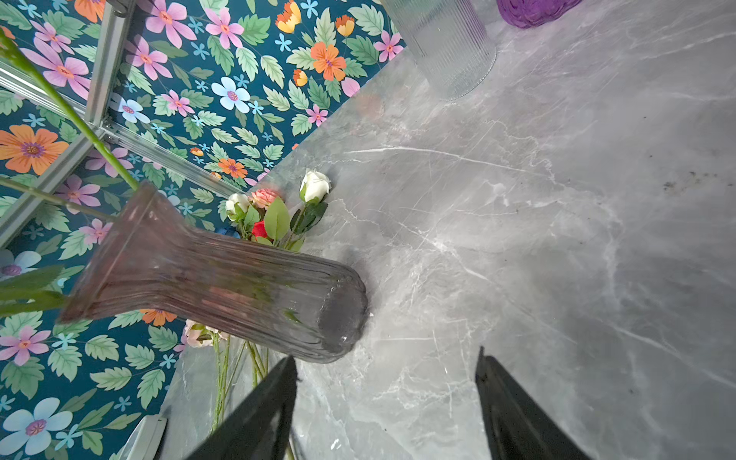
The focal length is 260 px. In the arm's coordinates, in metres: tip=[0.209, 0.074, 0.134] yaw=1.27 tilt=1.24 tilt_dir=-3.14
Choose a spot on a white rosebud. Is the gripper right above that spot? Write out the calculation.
White rosebud: at (315, 183)
Going straight down, the gripper lands at: (510, 396)
Error right in the image ≈ -0.219 m
Error up in the image ≈ 0.300 m
Image right, in the arm's axes = (cos(yaw), sin(yaw)) = (cos(1.27), sin(1.27)) = (0.296, 0.955)
Image up, in the arm's axes = (-sin(yaw), cos(yaw)) = (-0.955, 0.296)
Move = error right × image right + error up × image up = -0.219 × (0.296, 0.955) + 0.300 × (-0.955, 0.296) = (-0.351, -0.120) m
New position = tip + move = (0.209, 0.074) + (-0.351, -0.120) = (-0.142, -0.046) m
Length of the move = √((-0.351)² + (-0.120)²) = 0.371 m
Lined up (within 0.02 m)? 0.371 ≥ 0.02, so no
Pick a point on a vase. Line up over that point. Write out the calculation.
Vase: at (285, 299)
Going straight down, the gripper lands at: (510, 396)
Error right in the image ≈ -0.144 m
Error up in the image ≈ 0.074 m
Image right, in the arm's axes = (cos(yaw), sin(yaw)) = (cos(1.27), sin(1.27)) = (0.296, 0.955)
Image up, in the arm's axes = (-sin(yaw), cos(yaw)) = (-0.955, 0.296)
Move = error right × image right + error up × image up = -0.144 × (0.296, 0.955) + 0.074 × (-0.955, 0.296) = (-0.113, -0.116) m
New position = tip + move = (0.209, 0.074) + (-0.113, -0.116) = (0.096, -0.042) m
Length of the move = √((-0.113)² + (-0.116)²) = 0.162 m
Already lined up (within 0.02 m)? 0.162 ≥ 0.02, so no
